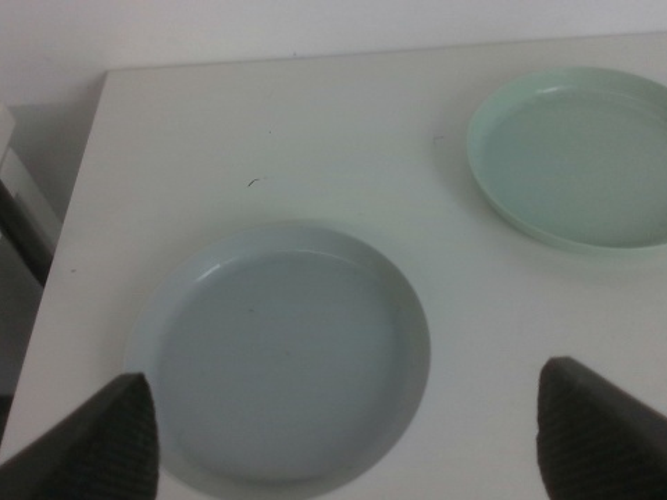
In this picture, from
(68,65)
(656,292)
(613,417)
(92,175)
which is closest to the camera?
(613,417)

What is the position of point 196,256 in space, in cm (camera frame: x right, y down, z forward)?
(-9.4, 0.4, 43.3)

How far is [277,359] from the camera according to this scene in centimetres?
39.6

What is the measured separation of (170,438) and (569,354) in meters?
0.246

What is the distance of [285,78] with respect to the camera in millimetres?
578

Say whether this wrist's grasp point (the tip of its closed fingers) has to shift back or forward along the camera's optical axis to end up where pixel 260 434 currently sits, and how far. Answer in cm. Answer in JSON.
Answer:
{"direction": "forward", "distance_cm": 24.8}

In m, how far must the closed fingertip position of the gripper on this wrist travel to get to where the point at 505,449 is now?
0.267

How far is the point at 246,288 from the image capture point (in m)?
0.431

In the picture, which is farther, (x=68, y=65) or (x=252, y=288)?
(x=68, y=65)

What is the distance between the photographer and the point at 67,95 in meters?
0.618

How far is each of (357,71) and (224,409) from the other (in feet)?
1.113

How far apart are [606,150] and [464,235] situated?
15.4cm

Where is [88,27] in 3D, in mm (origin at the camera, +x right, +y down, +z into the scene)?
(-218, -198, 561)

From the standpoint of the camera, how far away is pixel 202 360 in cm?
39.8

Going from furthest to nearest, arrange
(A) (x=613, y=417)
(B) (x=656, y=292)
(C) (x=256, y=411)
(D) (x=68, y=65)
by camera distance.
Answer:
1. (D) (x=68, y=65)
2. (B) (x=656, y=292)
3. (C) (x=256, y=411)
4. (A) (x=613, y=417)

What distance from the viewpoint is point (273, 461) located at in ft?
1.169

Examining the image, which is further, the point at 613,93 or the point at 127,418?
the point at 613,93

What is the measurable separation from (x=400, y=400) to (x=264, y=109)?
297 mm

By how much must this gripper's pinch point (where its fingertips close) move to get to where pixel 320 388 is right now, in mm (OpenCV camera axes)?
(-12, 53, 263)

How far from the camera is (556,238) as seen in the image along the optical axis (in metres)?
0.440

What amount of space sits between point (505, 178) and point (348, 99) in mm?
156

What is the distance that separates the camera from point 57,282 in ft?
1.467

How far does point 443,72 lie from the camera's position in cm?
57.3

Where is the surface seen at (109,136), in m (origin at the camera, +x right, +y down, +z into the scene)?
(-0.193, -0.097, 0.542)

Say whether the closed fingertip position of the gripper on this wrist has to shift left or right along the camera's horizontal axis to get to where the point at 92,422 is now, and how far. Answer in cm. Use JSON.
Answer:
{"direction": "left", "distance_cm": 4.0}

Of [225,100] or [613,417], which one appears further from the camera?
[225,100]

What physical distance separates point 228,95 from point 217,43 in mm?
52
